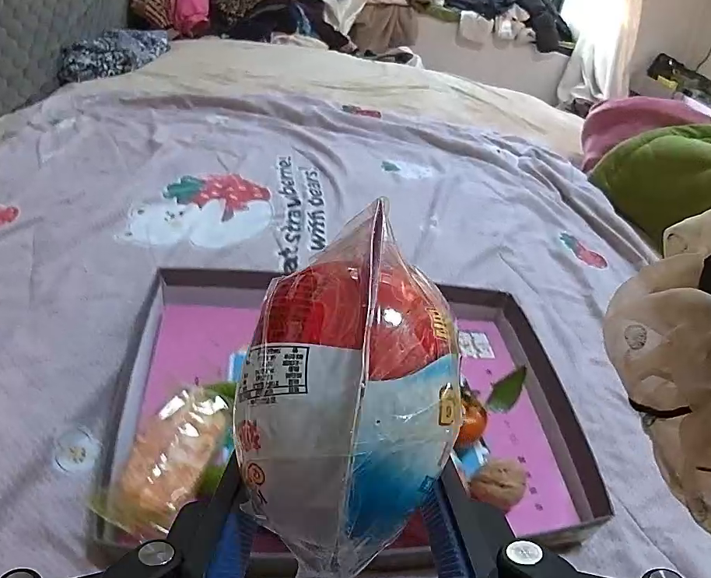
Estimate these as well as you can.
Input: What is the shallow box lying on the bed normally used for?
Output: It is normally used for holding or storing small items.
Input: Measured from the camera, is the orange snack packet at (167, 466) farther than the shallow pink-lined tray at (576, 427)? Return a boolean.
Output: false
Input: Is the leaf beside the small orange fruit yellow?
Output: No, the leaf beside the small orange fruit is green.
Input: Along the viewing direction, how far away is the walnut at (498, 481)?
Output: It's about 10in away.
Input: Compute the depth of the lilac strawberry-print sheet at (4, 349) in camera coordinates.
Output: Around 11in.
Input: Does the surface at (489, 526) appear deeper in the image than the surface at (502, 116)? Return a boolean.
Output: false
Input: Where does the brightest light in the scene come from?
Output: The brightest light comes from the top right, by the pale curtain.
